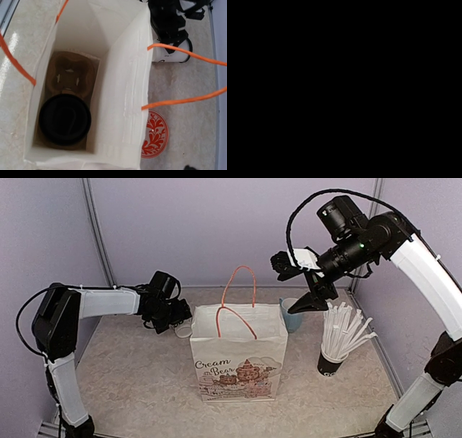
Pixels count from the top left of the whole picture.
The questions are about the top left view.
Distance from camera to the spot at pixel (15,13): does it exceed 80 centimetres? (Y/N) N
which is nearer, the spot at pixel (78,54) or the spot at pixel (147,66)
Reply in plain English. The spot at pixel (78,54) and the spot at pixel (147,66) differ in depth, and the closer of them is the spot at pixel (147,66).
Measure the straight-line distance from the brown moulded-pulp carrier at (71,74) to the spot at pixel (15,13). A rough figure will do. Reply in plain English. The Euclidean distance from the brown moulded-pulp carrier at (71,74) to the spot at pixel (15,13) measures 23 centimetres.
